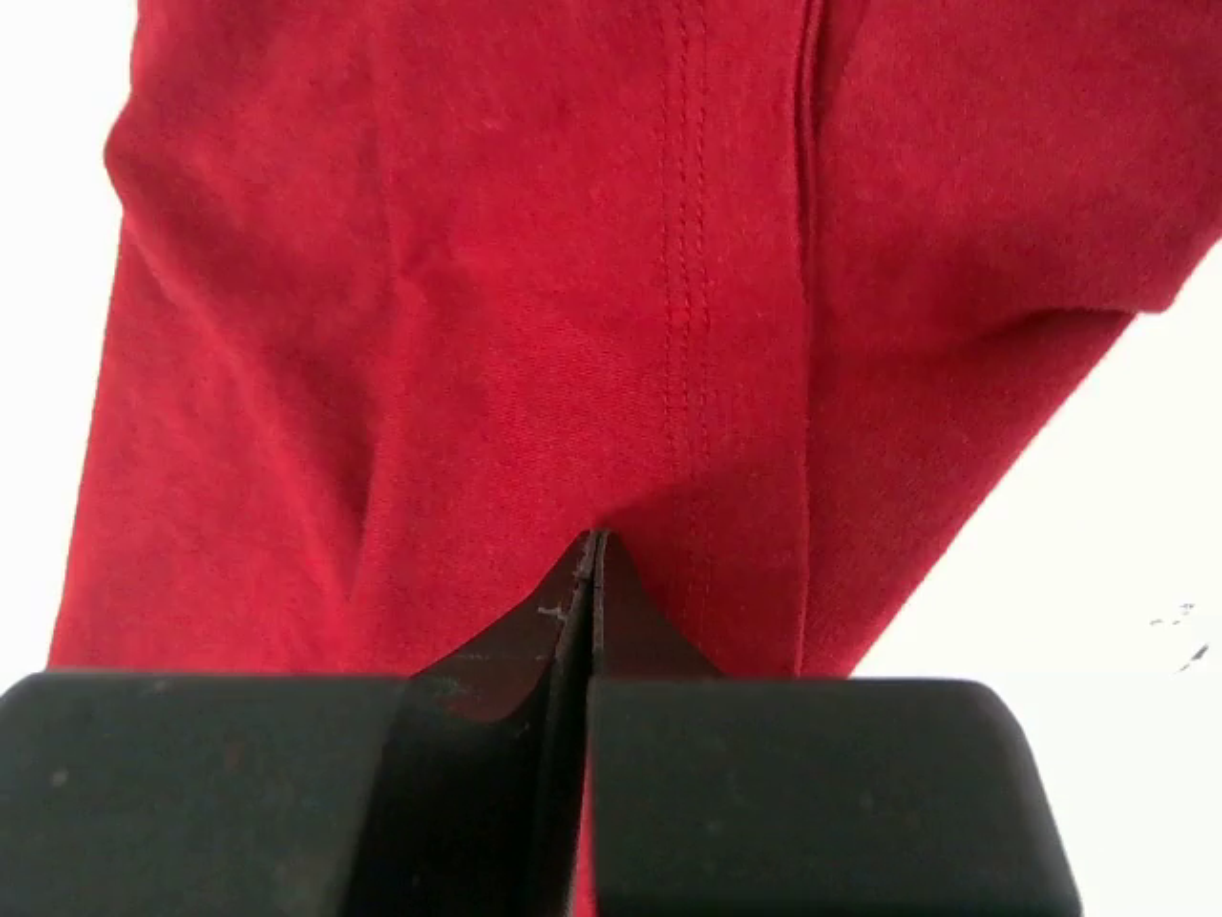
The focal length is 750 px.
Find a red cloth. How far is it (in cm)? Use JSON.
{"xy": [728, 281], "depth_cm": 12.7}
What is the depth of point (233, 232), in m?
0.158
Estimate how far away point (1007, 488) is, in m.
0.149
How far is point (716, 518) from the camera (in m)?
0.134
